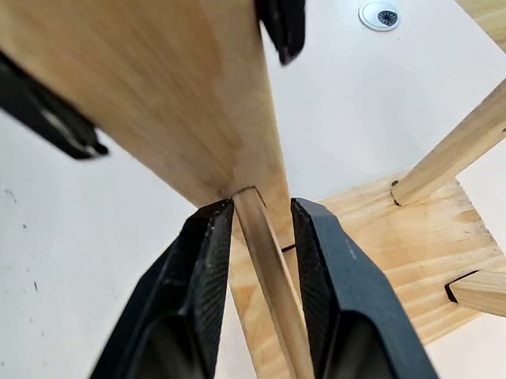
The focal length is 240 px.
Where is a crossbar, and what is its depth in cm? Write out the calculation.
Position in the image: (265, 268)
Edges: (262, 289), (291, 279)
Size in the image = sqrt((291 - 262)**2 + (289 - 279)**2) = 31 px
True size ~ 1.3 cm
Depth = focal length * true size / size in the image = 240 * 1.3 / 31 = 10.1 cm
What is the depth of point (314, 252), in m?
0.066
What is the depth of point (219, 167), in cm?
8.9
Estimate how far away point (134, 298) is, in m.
0.060
